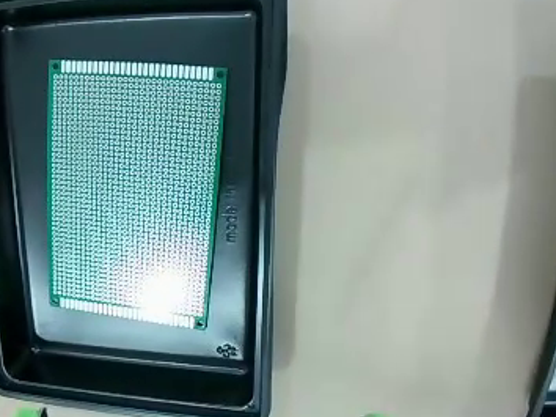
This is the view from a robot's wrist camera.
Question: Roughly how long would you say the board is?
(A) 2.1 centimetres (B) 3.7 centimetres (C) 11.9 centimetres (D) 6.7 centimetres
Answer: (C)

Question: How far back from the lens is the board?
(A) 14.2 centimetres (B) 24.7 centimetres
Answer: (B)

